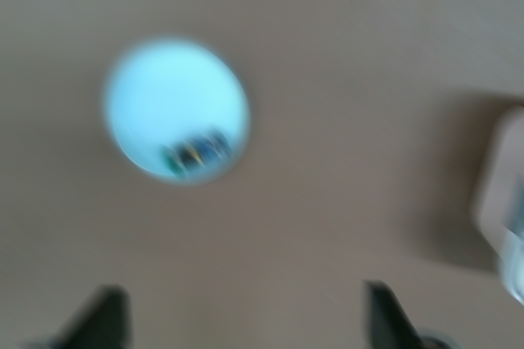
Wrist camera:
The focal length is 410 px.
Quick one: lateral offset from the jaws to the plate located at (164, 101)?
141 millimetres to the left.
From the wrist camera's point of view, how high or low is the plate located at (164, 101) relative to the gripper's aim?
82 millimetres up.
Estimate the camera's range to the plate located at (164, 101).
546 millimetres.
